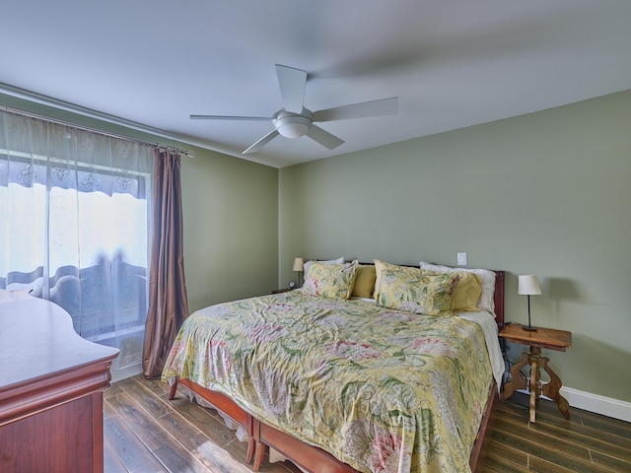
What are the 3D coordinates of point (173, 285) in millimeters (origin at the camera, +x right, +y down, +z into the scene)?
(-1514, 519, 3025)

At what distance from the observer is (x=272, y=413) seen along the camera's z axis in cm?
158

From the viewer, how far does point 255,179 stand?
416 cm

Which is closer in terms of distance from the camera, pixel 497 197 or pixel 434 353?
pixel 434 353

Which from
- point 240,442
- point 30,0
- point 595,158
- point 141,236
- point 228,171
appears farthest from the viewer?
point 228,171

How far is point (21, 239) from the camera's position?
2223 millimetres

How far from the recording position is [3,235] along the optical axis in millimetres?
2143

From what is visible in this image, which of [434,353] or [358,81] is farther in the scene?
[358,81]

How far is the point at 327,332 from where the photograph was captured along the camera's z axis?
1.88m

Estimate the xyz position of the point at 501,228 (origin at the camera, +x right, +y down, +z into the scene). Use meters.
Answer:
(1.77, -0.08, 2.71)

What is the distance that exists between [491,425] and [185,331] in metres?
2.42

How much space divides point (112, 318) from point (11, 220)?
3.69ft

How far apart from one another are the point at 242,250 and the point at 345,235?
4.77 ft

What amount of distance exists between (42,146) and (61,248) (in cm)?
85

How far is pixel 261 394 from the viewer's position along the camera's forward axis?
1.64 m

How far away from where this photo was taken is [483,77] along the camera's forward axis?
6.68 feet

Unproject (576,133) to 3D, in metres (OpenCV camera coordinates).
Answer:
(2.19, -0.87, 2.39)

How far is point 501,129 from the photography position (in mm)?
2713

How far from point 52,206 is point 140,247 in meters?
0.76

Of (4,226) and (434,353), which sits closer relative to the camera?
(434,353)

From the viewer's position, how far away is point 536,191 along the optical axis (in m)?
2.55

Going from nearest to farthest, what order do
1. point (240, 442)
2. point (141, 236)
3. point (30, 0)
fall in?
point (30, 0) < point (240, 442) < point (141, 236)

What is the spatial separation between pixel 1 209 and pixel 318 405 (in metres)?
2.69
